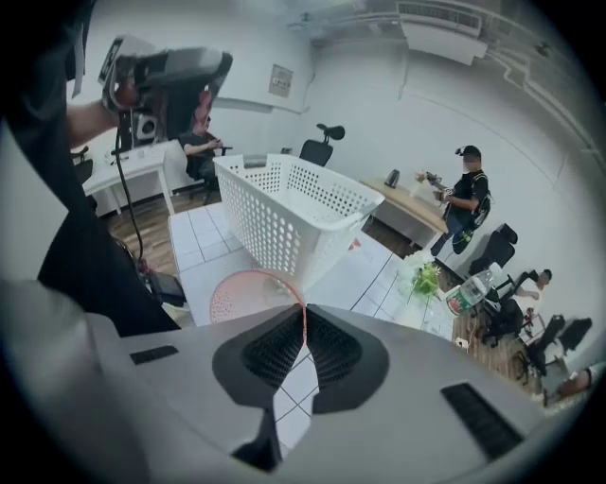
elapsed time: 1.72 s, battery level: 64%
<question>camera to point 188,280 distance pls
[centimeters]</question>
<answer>26.3 cm</answer>
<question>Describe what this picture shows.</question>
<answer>A fisheye view past a grey gripper shows a white perforated plastic basket on a white table with dark grid lines, in a white-walled office where several people sit or stand near desks and black chairs.</answer>
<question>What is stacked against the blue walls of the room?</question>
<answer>The walls are white rather than blue, with desks and chairs placed near them.</answer>
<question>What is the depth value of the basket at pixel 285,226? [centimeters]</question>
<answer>19.1 cm</answer>
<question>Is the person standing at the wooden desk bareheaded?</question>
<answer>No, that person is wearing something dark on their head.</answer>
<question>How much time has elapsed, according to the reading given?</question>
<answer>The elapsed time given is 1.72 s.</answer>
